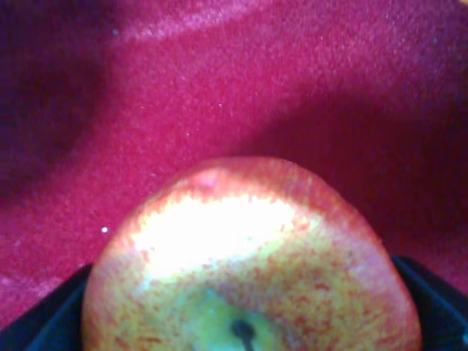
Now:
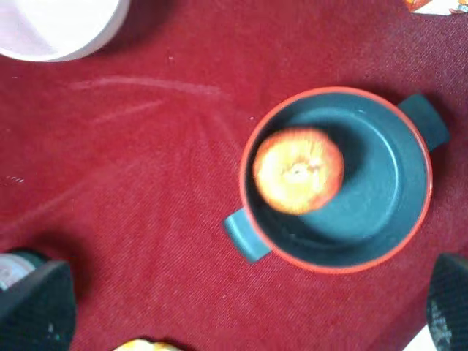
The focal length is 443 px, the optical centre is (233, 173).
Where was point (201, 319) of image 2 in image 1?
out of view
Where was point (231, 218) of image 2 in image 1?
out of view
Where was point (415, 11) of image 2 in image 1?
out of view
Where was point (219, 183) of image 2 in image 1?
out of view
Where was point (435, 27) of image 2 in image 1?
out of view
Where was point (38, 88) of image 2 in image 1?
out of view
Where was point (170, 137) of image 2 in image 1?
out of view
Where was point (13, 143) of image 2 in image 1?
out of view
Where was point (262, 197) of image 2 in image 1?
out of view
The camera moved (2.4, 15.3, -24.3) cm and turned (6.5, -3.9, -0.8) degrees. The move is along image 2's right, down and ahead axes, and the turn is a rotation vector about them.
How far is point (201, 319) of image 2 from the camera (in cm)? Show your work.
Match in image 1: out of view, so can't triangulate
Depth ~ 42.8 cm
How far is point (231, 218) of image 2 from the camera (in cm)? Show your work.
Match in image 1: out of view, so can't triangulate
Depth ~ 35.9 cm
